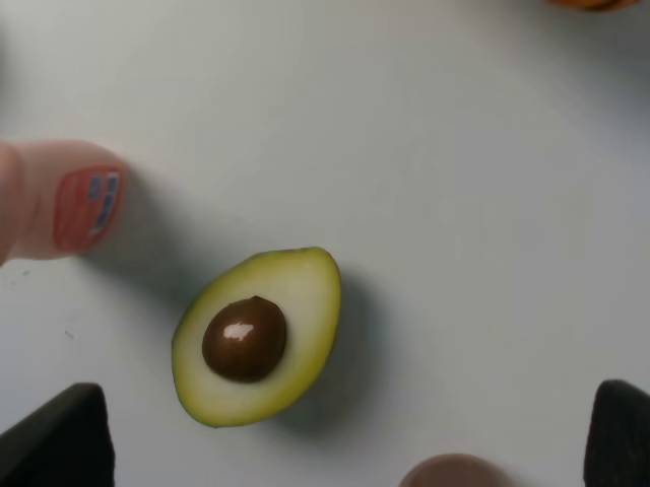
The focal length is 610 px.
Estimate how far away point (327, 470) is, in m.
0.309
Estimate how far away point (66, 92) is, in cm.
29.8
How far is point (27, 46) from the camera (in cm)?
29.7
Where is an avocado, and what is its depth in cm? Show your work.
Location: (254, 340)
Opposite edges: (172, 346), (335, 331)
Size in pixels = √((335 − 172)² + (346 − 331)²) = 164 px
Real size ≈ 7.5 cm
Depth = focal length × real size / size in pixels = 610 × 7.5 / 164 = 27.9 cm
